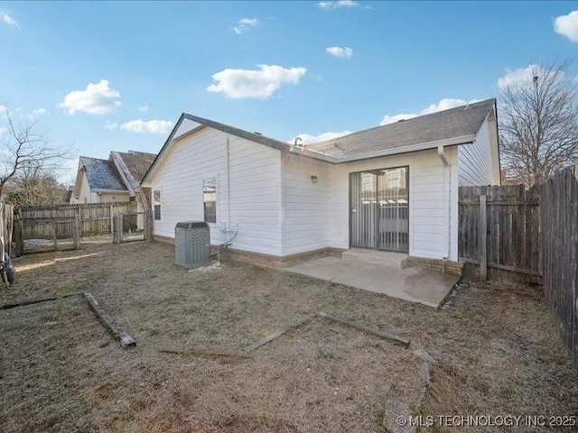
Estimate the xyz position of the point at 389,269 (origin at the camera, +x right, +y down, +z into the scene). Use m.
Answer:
(2.21, 1.16, 5.72)

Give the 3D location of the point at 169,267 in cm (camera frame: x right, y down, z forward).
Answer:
(-303, 129, 661)

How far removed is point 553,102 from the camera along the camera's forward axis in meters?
12.0

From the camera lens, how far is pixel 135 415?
1816mm

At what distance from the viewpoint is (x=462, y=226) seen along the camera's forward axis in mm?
5449

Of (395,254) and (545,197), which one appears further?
(395,254)

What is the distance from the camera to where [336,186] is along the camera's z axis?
23.7 ft

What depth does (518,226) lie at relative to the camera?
16.1 feet

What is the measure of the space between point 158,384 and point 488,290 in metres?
5.23

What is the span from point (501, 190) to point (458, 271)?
1.79 metres

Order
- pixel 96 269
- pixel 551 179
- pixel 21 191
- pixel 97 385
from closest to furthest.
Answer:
pixel 97 385 < pixel 551 179 < pixel 96 269 < pixel 21 191

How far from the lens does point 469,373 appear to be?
237 centimetres

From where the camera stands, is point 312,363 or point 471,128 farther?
point 471,128

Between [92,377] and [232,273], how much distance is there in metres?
3.70

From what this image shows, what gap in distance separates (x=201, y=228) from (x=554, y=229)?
22.1 ft

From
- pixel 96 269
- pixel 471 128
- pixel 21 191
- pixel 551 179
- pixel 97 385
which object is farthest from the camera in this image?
pixel 21 191

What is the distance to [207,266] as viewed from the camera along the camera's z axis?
6523 mm

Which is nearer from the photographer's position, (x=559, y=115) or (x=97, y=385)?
(x=97, y=385)

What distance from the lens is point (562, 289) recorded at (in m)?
2.94

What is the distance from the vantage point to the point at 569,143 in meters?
11.5

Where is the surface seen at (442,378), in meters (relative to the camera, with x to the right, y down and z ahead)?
(1.34, 1.42, 2.28)

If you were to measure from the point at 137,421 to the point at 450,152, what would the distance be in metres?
6.15

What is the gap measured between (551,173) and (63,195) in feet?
117
